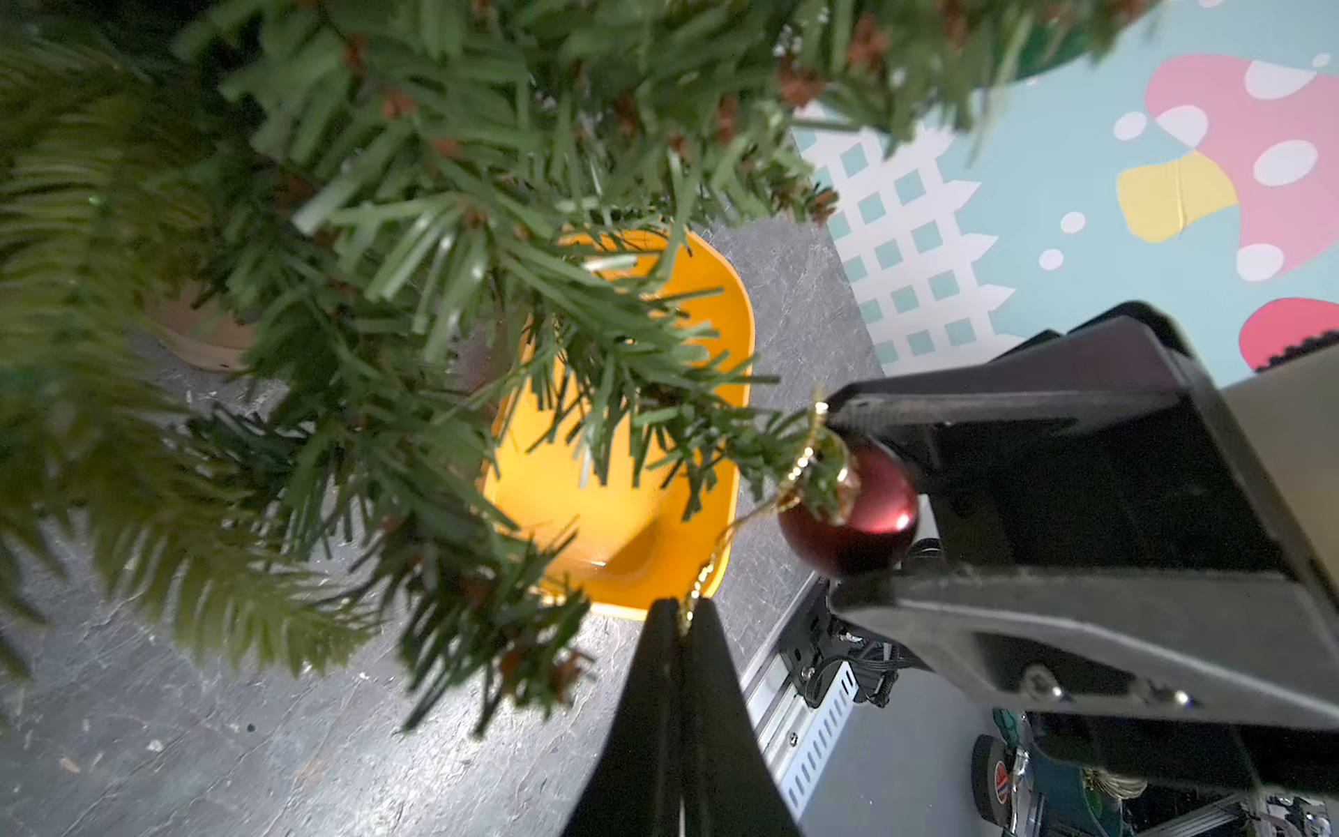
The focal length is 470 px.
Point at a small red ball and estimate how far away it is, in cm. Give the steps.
Position in the image: (867, 545)
Endpoints: (811, 567), (908, 469)
Size in pixels = √((908 − 811)² + (567 − 469)²) = 138 px
Physical size ≈ 2.6 cm
Distance = focal length × physical size ÷ size in pixels = 470 × 2.6 ÷ 138 = 8.9 cm
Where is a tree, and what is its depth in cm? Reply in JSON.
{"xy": [397, 169], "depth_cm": 6.4}
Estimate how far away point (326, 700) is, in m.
0.218
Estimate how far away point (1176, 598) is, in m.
0.085
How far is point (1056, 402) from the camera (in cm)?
10.0
